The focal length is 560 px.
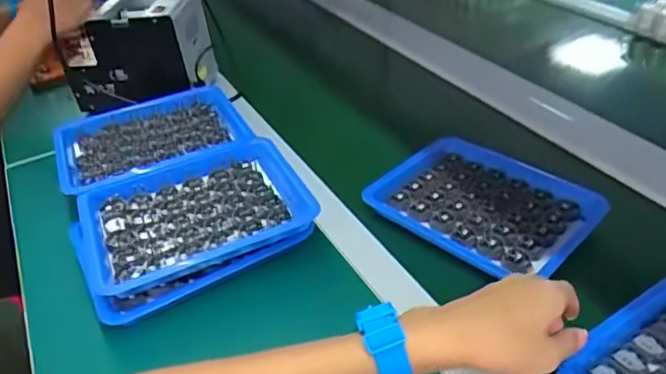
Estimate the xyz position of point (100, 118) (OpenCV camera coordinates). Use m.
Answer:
(-0.292, -0.087, 0.707)

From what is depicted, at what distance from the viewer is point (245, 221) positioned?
0.551 meters

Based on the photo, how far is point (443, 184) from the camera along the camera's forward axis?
0.641m

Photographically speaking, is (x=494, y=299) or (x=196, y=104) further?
(x=196, y=104)

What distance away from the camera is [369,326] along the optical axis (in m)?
0.350

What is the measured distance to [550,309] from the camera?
0.382m

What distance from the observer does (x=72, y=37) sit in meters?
0.894

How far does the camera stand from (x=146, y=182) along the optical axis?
60.2 cm

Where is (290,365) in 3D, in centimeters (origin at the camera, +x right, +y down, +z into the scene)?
(-2.6, 10.8, 34.0)

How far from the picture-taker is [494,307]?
14.75 inches

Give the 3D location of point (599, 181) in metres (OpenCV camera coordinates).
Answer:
(0.646, -0.012, 1.363)

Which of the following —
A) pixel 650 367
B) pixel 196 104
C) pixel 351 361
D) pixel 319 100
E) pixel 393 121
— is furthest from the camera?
pixel 393 121

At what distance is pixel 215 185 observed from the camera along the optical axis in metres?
0.602

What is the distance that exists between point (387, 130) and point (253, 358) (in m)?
1.425

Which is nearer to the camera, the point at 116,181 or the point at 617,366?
the point at 617,366

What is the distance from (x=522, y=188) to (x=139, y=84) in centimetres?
53.4

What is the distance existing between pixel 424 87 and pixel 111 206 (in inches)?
50.31

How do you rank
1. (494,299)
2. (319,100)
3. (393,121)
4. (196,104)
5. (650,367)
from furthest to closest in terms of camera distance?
1. (393,121)
2. (319,100)
3. (196,104)
4. (650,367)
5. (494,299)

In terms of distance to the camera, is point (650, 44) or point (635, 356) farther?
point (650, 44)

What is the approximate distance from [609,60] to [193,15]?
5.926 ft

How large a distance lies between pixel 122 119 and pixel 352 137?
36.79 inches

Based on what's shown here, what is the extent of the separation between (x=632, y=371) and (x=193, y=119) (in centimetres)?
53.8

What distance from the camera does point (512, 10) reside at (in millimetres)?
1325
